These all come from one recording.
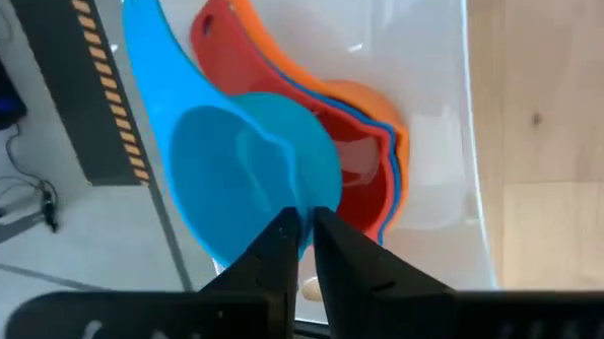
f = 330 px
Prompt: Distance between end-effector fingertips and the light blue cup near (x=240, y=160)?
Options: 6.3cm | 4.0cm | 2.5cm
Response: 4.0cm

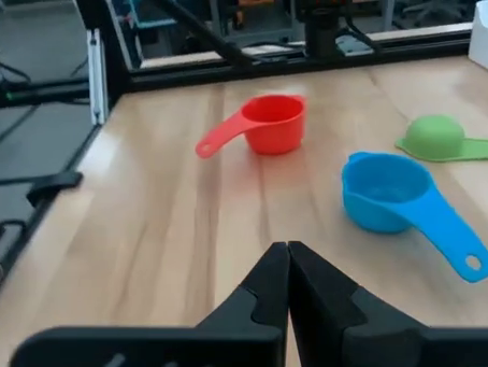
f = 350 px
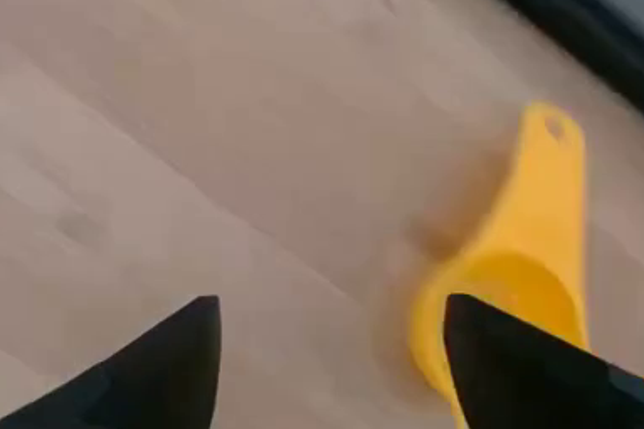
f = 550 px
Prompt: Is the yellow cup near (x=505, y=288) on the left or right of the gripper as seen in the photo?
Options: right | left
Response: right

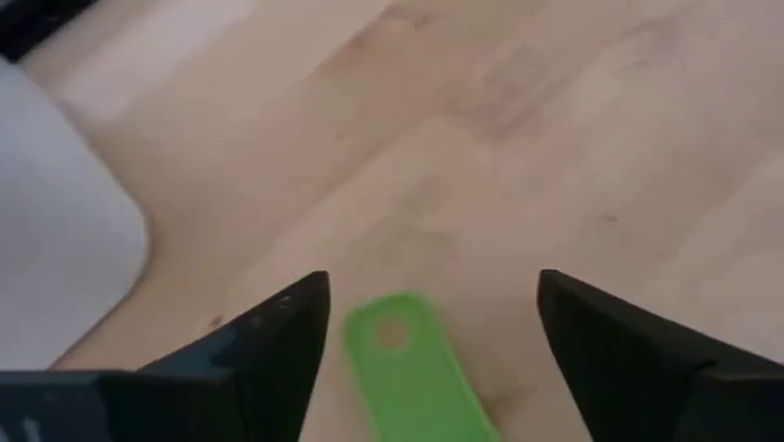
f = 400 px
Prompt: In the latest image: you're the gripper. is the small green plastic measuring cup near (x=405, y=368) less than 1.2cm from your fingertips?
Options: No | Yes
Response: No

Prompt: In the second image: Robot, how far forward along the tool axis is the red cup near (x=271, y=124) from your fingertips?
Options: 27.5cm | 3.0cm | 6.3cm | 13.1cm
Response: 27.5cm

